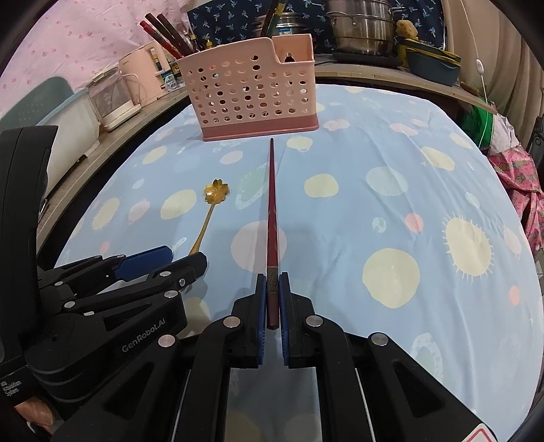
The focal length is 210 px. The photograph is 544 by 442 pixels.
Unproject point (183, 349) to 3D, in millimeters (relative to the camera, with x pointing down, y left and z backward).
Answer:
(45, 34, -64)

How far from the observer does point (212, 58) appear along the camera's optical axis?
0.651 ft

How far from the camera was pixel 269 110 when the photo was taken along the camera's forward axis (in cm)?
26.2

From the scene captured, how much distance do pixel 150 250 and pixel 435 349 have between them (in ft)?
0.749

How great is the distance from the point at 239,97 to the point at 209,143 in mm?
89

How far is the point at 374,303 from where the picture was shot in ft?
0.412

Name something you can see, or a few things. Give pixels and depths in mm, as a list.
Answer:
- single red chopstick (272, 204): 178 mm

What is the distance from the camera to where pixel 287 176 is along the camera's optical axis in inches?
8.55

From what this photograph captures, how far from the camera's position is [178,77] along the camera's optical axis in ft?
2.340

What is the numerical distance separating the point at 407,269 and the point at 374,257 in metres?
0.029

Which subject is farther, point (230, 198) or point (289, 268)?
point (230, 198)

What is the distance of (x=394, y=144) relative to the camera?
9.18 inches

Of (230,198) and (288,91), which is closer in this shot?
(230,198)

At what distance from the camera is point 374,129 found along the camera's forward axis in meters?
0.262

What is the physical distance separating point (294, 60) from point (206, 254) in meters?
0.296

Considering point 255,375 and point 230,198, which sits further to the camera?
point 230,198

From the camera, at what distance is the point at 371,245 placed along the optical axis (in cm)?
15.2

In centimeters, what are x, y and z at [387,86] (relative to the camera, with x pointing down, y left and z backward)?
(-44.1, -35.3, -47.2)
